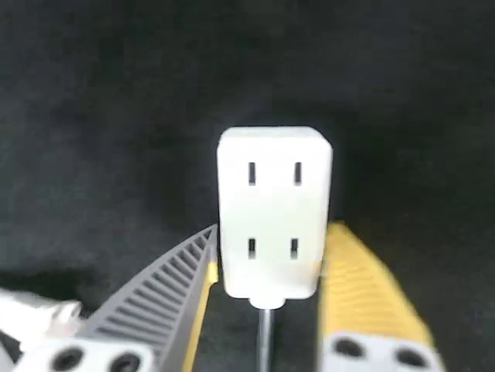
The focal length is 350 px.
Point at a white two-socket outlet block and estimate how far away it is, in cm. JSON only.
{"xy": [274, 170], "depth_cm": 9.5}
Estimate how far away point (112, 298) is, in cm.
8.8
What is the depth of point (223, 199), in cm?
9.9
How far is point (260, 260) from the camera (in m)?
0.104
